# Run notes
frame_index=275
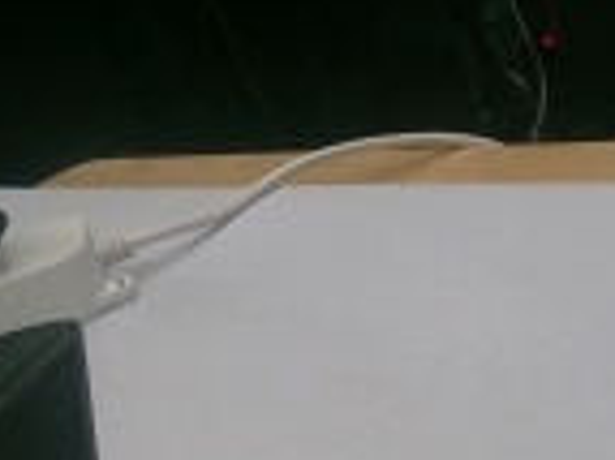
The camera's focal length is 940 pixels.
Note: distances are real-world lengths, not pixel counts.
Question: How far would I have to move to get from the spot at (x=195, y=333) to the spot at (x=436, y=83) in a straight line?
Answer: Somewhere around 141.0 centimeters.

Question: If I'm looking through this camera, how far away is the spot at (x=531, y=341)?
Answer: It's 30.6 centimeters away.

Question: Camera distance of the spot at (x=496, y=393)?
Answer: Approximately 28.6 centimeters.

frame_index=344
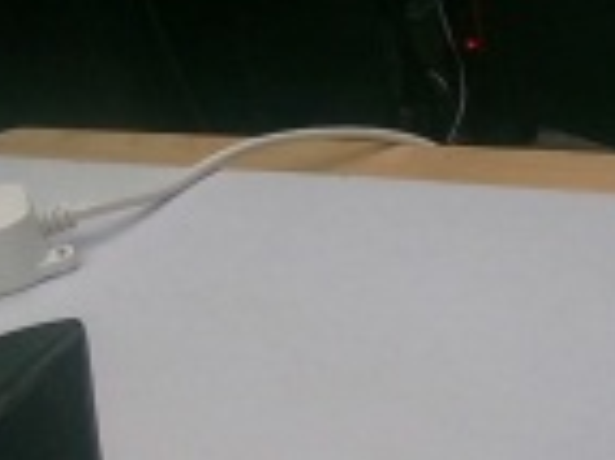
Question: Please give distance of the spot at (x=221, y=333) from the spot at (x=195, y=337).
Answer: approx 1.0 centimeters

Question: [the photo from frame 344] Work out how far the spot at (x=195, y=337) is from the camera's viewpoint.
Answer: The camera is 37.0 centimeters from the spot at (x=195, y=337).

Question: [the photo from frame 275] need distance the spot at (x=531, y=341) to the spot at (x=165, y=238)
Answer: Approximately 24.3 centimeters.

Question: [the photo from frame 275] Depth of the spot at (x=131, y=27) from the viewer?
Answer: The camera is 165.1 centimeters from the spot at (x=131, y=27).

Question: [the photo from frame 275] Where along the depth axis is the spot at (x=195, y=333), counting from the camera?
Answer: Estimated at 39.0 centimeters.

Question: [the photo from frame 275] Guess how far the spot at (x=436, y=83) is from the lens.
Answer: The camera is 173.5 centimeters from the spot at (x=436, y=83).

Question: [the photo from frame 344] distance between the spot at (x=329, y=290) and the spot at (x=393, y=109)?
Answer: They're about 149.4 centimeters apart.

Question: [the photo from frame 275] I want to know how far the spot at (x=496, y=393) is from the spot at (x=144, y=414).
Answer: It's about 12.9 centimeters.

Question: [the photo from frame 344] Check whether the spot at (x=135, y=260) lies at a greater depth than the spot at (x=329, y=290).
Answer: Yes.

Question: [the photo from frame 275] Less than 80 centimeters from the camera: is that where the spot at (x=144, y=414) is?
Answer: Yes.

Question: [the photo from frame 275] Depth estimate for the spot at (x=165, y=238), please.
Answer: 49.7 centimeters or so.

